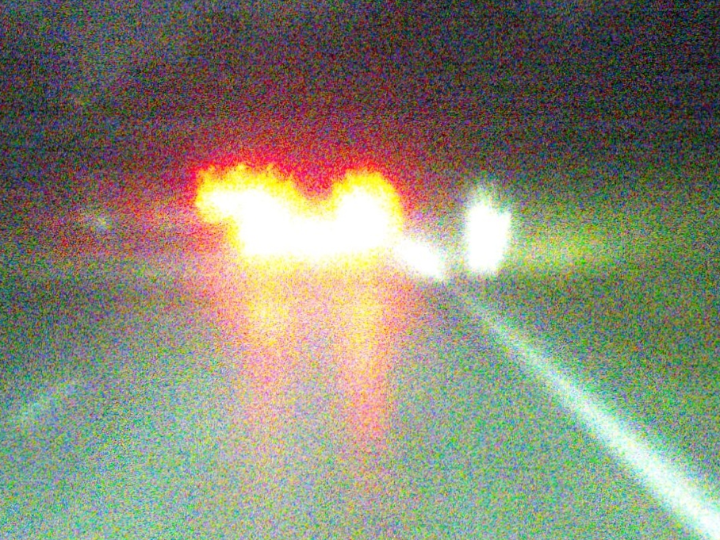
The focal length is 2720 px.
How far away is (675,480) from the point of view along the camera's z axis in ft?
45.1

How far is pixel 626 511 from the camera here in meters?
12.0

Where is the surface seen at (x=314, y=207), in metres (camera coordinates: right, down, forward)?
(-0.61, -0.84, 36.46)

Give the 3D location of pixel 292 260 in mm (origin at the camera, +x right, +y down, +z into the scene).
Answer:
(-895, -128, 36450)

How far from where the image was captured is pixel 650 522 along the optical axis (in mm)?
12175

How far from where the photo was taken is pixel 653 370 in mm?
21280

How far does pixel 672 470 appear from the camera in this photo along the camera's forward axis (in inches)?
552

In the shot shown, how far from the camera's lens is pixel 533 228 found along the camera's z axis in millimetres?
49030

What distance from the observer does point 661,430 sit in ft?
52.7

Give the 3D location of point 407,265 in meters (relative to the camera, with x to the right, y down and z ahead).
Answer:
(0.64, -0.07, 36.66)

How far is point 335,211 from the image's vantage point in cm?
3646

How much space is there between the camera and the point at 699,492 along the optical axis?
13099mm
